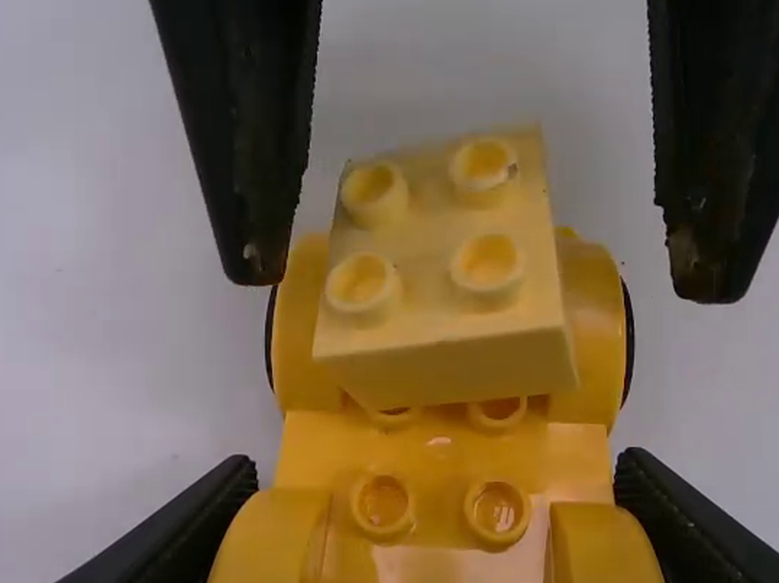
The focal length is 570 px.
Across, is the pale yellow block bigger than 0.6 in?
Yes

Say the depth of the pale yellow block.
3.1 in

